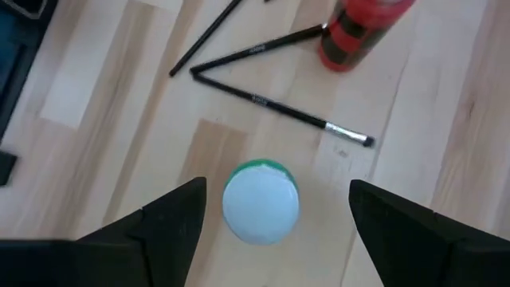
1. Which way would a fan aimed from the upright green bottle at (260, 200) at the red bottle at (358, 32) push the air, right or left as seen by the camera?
right
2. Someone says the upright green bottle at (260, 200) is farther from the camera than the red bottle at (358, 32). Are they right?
no
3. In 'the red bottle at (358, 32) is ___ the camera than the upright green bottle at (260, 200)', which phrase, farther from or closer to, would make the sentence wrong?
closer to
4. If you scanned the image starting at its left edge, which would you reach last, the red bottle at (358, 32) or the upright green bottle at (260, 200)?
the red bottle
